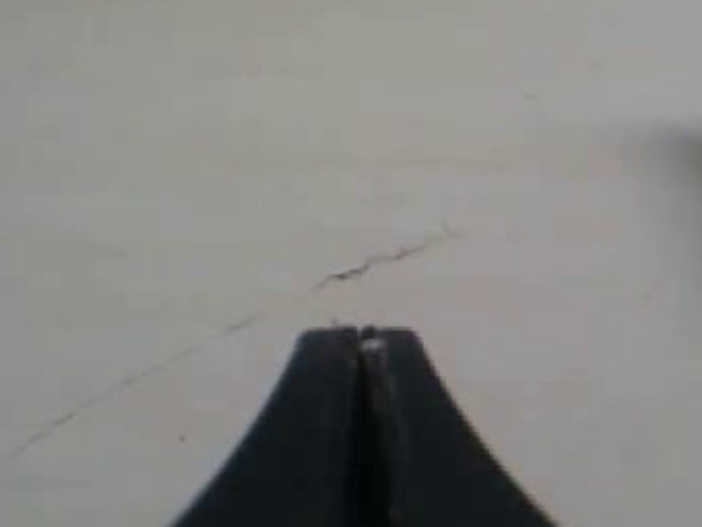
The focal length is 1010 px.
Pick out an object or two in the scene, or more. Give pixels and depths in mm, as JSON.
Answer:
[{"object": "thin crack", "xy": [389, 259], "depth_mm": 393}]

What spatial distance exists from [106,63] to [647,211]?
267mm

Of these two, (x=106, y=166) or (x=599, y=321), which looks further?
(x=106, y=166)

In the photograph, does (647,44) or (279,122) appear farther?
(647,44)

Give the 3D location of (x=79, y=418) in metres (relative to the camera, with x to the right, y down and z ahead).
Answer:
(-0.087, 0.049, 0.336)

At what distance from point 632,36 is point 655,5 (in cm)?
4.1

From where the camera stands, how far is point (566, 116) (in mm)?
467

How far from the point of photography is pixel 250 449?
0.297 feet

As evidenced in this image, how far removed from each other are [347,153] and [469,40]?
0.397 feet

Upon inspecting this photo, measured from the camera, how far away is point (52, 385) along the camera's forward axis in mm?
346

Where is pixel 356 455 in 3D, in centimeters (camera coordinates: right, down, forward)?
(0.0, 1.8, 9.9)

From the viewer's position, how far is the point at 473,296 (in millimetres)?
379

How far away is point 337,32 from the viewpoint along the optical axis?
1.719 ft

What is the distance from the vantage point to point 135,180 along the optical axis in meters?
0.428

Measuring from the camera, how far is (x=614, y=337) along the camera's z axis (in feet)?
1.194

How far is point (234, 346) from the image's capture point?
1.180ft

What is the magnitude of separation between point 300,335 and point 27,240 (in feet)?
0.392

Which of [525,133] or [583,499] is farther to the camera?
[525,133]
